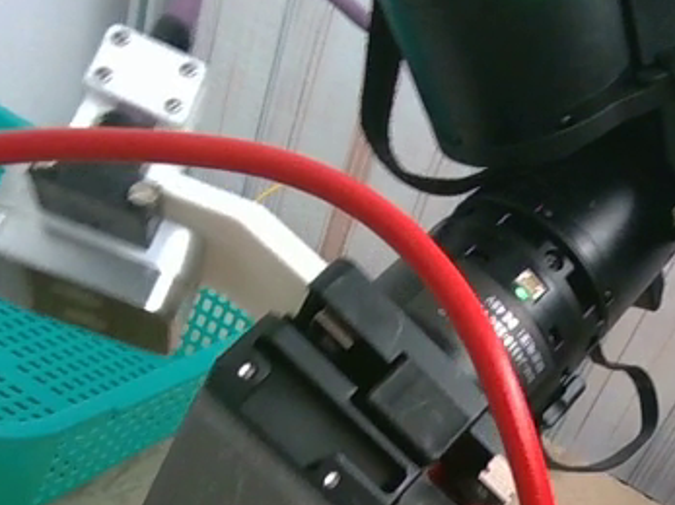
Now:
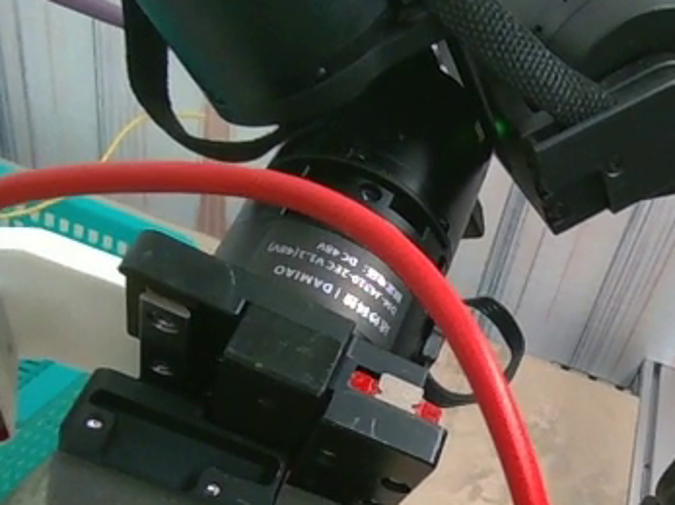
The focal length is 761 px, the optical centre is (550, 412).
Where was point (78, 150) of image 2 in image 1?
hidden
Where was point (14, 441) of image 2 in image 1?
[112, 429]
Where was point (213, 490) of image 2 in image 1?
moved
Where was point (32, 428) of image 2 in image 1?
[124, 423]
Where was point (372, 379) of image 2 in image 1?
moved
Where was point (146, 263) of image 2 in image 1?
moved
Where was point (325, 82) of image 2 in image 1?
moved
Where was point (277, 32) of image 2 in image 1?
moved
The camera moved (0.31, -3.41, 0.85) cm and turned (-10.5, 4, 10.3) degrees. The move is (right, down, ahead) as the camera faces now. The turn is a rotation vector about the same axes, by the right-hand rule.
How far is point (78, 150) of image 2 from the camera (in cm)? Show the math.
Same point in image 1: hidden, so can't triangulate
Estimated depth ≈ 76.5 cm
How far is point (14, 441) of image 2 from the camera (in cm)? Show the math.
Same point in image 1: (112, 429)
Lens distortion: too large to triangulate
Estimated depth ≈ 40.3 cm
